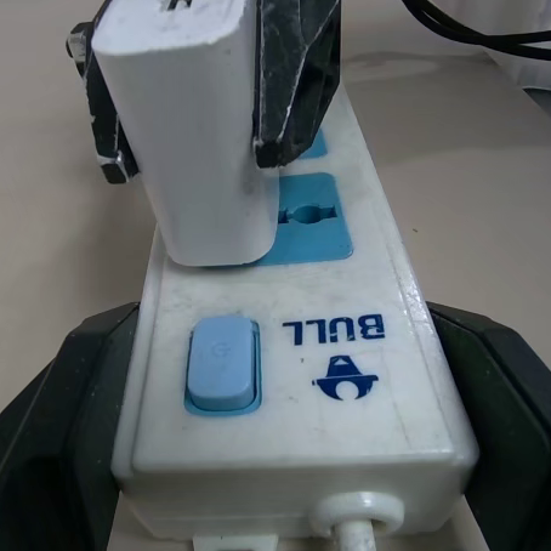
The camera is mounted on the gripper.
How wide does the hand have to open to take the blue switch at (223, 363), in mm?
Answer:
12 mm
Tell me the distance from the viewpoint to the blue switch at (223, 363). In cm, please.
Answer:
8.3 cm
